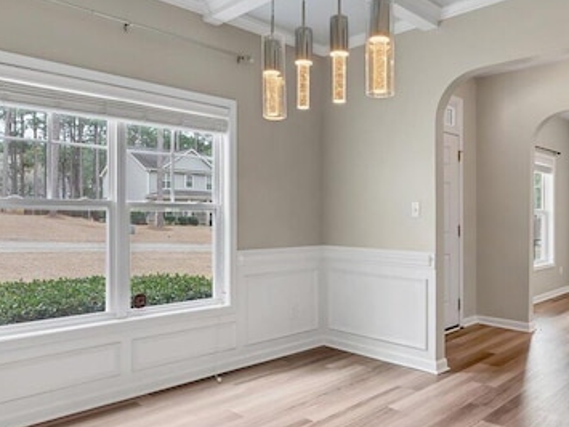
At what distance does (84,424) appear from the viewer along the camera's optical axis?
3.26 meters

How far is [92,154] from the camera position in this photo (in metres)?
3.64

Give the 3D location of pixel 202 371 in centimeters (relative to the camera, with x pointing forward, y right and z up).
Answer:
(404, -61, -123)

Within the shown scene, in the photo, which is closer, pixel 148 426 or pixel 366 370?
pixel 148 426

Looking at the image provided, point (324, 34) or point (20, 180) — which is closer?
point (20, 180)

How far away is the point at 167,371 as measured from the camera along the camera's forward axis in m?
3.86

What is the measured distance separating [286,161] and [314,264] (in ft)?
3.41

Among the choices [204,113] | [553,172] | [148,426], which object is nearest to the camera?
[148,426]

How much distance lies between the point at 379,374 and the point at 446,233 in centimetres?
196

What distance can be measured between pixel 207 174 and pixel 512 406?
2869mm

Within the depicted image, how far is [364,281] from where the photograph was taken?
4520 mm

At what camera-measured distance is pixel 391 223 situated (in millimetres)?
4262

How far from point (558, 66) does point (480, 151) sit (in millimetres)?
1250

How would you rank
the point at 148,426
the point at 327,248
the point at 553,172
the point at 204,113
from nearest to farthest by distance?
1. the point at 148,426
2. the point at 204,113
3. the point at 327,248
4. the point at 553,172

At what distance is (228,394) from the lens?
12.1 ft

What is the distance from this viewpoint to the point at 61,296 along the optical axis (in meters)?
3.55

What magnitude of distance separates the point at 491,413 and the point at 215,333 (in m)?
2.16

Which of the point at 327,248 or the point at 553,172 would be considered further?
the point at 553,172

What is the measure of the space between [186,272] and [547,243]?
18.3ft

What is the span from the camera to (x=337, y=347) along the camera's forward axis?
4753 mm

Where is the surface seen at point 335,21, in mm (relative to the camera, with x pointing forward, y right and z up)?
(1897, 206, 745)

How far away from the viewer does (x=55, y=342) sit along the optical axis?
338 cm

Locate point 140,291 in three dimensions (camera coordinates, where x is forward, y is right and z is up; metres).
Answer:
(3.84, -1.03, -0.56)
